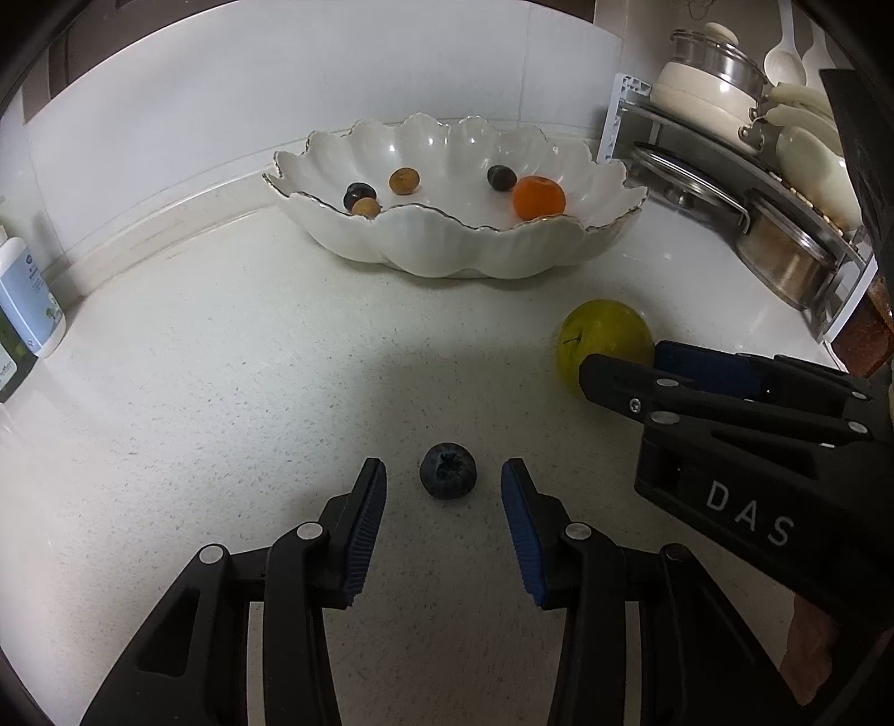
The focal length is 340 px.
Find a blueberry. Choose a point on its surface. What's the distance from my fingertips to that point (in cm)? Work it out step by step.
Where the fingertips would meet: at (443, 468), depth ≈ 13.1 cm
Blueberry: at (448, 469), depth ≈ 12.6 cm
Forward = object depth − fingertip depth = 12.6 − 13.1 = -0.5 cm
Right of the fingertips ≈ 0.2 cm
Down from the fingertips ≈ -0.1 cm
Total distance = √(forward² + right² + down²) = √((-0.5)² + 0.2² + (-0.1)²) = 0.5 cm
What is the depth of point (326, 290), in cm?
20.9
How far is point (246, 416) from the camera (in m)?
0.150
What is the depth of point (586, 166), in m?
0.255
